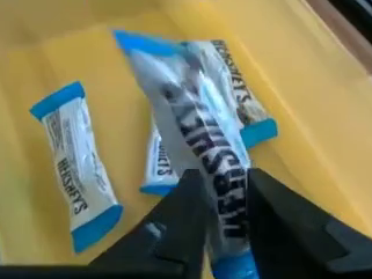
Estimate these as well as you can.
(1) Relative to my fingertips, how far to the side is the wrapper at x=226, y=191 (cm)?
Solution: Best guess: 0.2 cm to the left.
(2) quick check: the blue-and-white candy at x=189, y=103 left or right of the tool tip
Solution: Left!
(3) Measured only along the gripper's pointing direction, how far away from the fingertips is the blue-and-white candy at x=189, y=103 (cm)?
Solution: 2.3 cm.
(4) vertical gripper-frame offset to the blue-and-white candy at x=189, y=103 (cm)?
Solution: Move 1.9 cm up.
